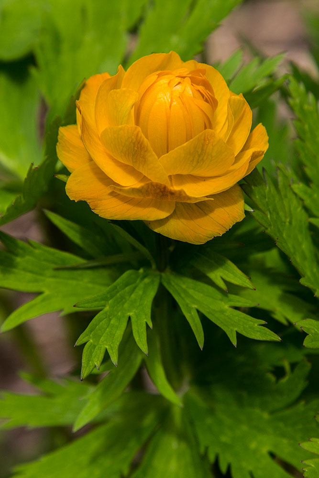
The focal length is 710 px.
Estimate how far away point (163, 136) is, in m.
0.16
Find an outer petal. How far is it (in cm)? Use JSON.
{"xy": [112, 200], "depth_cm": 16.2}
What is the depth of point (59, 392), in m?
0.23
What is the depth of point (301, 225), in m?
0.19
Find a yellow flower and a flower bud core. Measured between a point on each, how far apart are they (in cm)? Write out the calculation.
Yellow flower: at (163, 147), depth ≈ 15.9 cm
Flower bud core: at (174, 107), depth ≈ 15.7 cm
Difference across the image ≈ 0.9 cm
Depth difference = 15.9 - 15.7 = 0.2 cm
Straight-line distance = √(difference across the image² + depth difference²) = √(0.9² + 0.2²) = 0.9 cm
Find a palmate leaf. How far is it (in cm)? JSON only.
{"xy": [214, 309], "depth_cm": 17.4}
